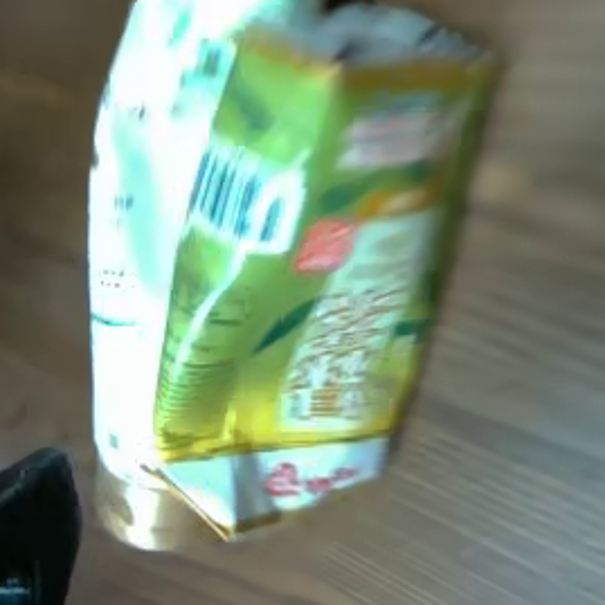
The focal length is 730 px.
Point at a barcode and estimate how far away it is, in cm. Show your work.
Location: (246, 196)
Endpoints: (196, 183), (298, 217)
Apparent size = sqrt((298 - 196)^2 + (217 - 183)^2) = 108 px
Real size: about 2.6 cm
Distance = focal length * real size / apparent size = 730 * 2.6 / 108 = 17.6 cm
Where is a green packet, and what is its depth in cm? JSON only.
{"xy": [327, 194], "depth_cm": 16.8}
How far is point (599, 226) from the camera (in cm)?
18.4
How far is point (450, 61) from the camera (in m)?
0.179
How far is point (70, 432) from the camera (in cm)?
34.0
